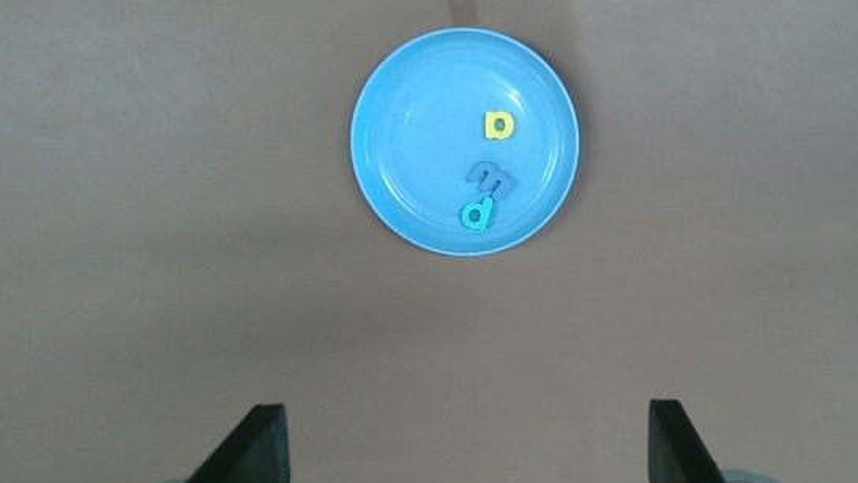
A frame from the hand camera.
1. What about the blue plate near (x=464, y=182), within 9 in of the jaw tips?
no
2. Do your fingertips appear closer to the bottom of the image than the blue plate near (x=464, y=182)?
yes
